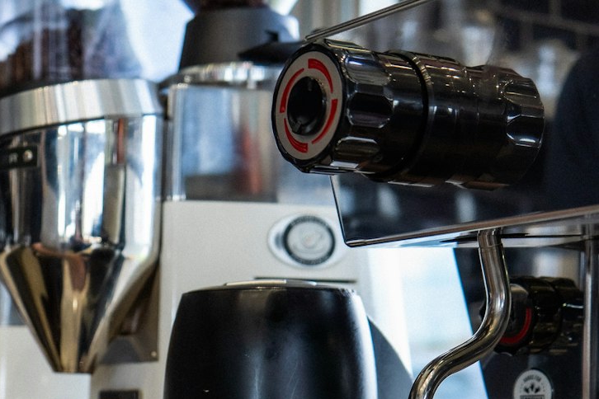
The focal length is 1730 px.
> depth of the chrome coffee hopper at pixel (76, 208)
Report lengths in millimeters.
Roughly 1162 millimeters.
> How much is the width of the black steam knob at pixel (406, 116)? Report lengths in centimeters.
Roughly 6.3 centimeters.
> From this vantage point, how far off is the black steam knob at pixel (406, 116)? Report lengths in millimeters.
Roughly 834 millimeters.
